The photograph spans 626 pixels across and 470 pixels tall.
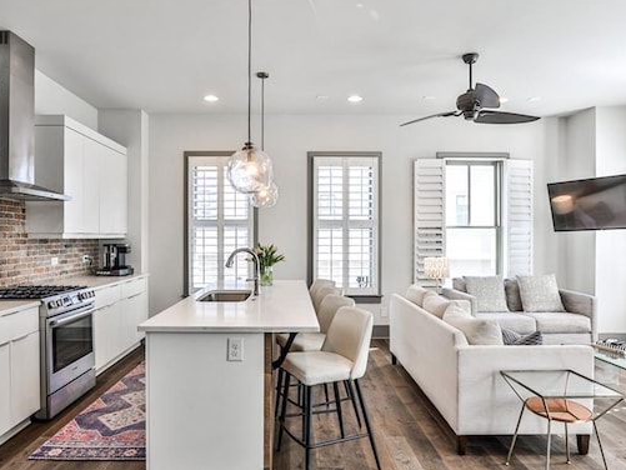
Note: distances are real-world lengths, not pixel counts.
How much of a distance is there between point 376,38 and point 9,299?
3444 mm

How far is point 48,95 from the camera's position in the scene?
461cm

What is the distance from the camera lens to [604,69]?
459 cm

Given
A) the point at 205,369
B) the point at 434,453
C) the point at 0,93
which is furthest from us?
the point at 0,93

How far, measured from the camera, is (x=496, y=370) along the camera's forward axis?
2925 millimetres

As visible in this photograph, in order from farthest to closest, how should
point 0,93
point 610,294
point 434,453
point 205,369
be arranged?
point 610,294
point 0,93
point 434,453
point 205,369

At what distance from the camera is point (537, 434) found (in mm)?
3025

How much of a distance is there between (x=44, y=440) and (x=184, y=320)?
1.58 metres

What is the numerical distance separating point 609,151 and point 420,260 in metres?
2.63

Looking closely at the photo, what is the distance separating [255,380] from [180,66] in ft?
10.4

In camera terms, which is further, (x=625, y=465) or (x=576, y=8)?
(x=576, y=8)

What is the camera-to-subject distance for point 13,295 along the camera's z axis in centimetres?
336

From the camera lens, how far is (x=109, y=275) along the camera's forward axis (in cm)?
524

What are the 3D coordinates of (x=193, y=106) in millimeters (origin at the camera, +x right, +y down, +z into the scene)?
(-1496, -1592, 5761)

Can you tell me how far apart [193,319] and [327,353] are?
87 centimetres

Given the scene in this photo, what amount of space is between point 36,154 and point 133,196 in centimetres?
163

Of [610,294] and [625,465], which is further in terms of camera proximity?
[610,294]

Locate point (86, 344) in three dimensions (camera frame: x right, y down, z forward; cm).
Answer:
(-198, 96, 399)

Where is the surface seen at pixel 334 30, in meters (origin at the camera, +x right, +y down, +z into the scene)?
(0.16, -1.59, 3.65)

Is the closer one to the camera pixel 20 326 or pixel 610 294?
pixel 20 326

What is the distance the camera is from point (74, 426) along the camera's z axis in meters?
3.29

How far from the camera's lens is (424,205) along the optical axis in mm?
6222

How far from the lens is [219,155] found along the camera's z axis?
614 cm
